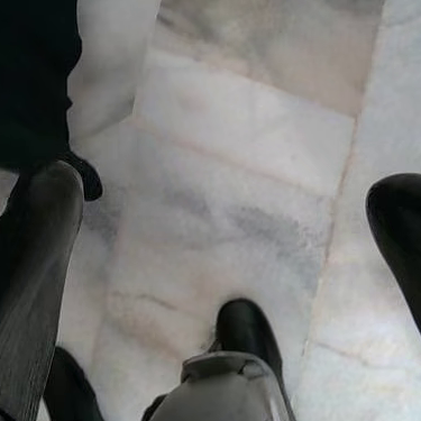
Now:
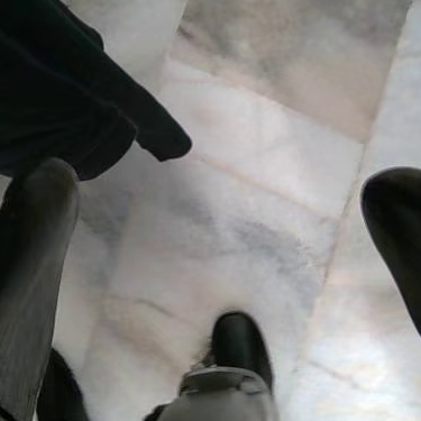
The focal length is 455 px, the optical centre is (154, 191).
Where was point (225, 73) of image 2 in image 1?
[208, 58]
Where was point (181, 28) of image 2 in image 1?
[160, 16]
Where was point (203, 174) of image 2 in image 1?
[195, 163]
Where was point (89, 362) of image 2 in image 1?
[96, 361]
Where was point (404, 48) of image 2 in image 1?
[389, 16]
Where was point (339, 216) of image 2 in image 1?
[335, 193]
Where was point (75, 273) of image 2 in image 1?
[75, 273]
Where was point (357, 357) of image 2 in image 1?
[365, 334]
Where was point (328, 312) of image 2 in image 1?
[332, 292]
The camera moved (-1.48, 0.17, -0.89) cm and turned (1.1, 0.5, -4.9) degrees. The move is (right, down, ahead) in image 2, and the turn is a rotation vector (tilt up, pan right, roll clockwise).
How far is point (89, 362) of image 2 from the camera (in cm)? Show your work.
Same point in image 1: (96, 361)
Lens distortion: small
Corrected for the turn = (96, 361) rotated by (-1.1, -0.5, 4.9) degrees = (77, 365)
Disparity in x = 77 − 89 = -12 px
Pixels from centre = 77 − 154 = -77 px
Depth = (focal length × move right − pixels from centre × move ahead) ÷ disparity = (455 × (-1.48) − (-77) × (-0.89)) ÷ (-12) = (-673.4 − 68.53) ÷ (-12) = -741.93 ÷ (-12) = 61.8 cm
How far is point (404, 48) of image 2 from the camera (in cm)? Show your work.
Same point in image 1: (389, 16)
Lens distortion: small
Corrected for the turn = (389, 16) rotated by (-1.1, -0.5, 4.9) degrees = (396, 47)
Disparity in x = 396 − 404 = -8 px, too small to triangulate
Depth by eye ≈ 59.1 cm
